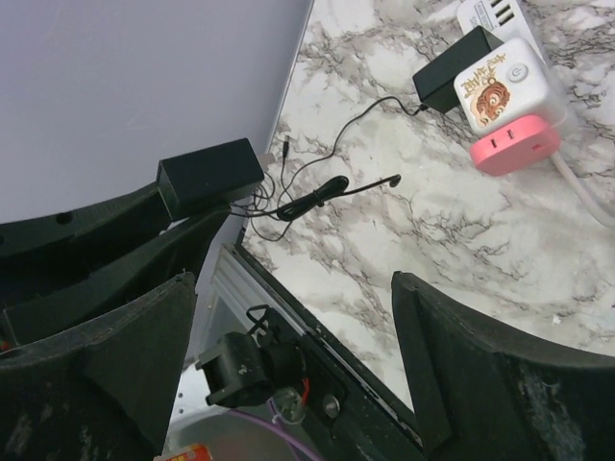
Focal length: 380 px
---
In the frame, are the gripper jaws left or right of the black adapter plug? left
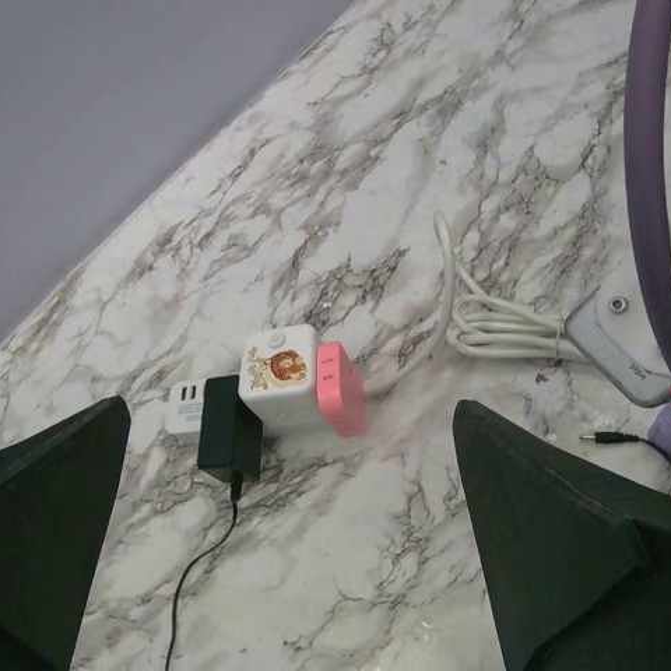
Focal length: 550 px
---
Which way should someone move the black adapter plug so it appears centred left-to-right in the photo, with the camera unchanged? right
